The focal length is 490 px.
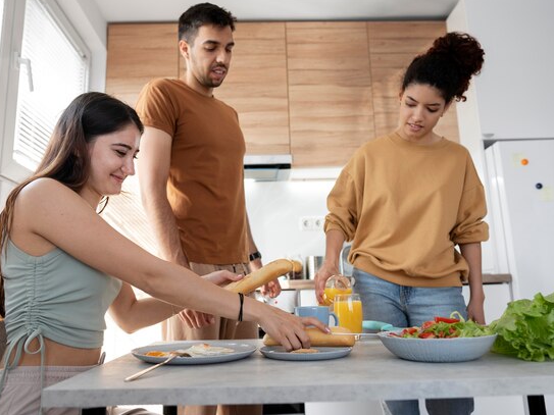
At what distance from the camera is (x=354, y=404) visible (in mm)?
2066

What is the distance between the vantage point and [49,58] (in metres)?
2.57

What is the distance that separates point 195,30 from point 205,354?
3.79 ft

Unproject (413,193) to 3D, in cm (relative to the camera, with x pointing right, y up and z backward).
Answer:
(40, 4, -146)

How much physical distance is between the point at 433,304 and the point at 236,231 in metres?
0.61

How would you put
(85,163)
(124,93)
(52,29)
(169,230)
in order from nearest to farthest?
(85,163)
(169,230)
(52,29)
(124,93)

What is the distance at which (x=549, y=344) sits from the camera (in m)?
0.73

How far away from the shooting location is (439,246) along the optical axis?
4.62 feet

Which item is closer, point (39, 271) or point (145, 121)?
point (39, 271)

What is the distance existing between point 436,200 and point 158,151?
81cm

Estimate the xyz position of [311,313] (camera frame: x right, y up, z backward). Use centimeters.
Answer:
(7, -22, -100)

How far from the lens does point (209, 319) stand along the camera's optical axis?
124 centimetres

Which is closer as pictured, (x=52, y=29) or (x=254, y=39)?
(x=52, y=29)

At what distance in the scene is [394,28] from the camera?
3.33 metres

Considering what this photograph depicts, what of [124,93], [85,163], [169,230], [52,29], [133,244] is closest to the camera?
[133,244]

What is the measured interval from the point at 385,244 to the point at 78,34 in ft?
8.14

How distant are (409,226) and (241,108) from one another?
1926 mm

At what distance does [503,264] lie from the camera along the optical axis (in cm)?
271

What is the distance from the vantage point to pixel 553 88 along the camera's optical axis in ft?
9.87

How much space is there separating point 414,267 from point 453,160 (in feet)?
1.23

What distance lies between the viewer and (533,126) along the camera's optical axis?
9.64 feet

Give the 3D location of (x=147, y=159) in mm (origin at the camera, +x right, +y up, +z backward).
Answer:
(-365, 135, -1366)

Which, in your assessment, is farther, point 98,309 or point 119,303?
point 119,303
